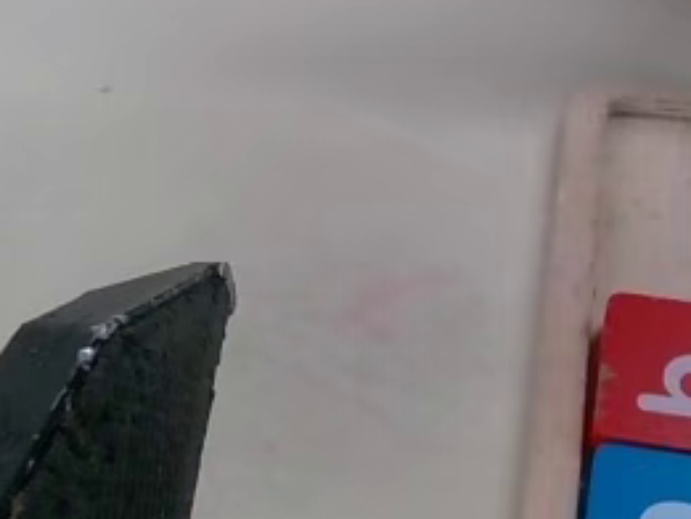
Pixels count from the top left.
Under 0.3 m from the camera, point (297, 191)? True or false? true
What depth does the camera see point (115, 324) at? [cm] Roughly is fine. 8 cm
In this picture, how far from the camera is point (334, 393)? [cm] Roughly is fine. 19 cm
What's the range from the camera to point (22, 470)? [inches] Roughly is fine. 3 in
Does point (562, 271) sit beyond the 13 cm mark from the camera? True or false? true
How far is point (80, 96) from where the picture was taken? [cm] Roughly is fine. 24 cm
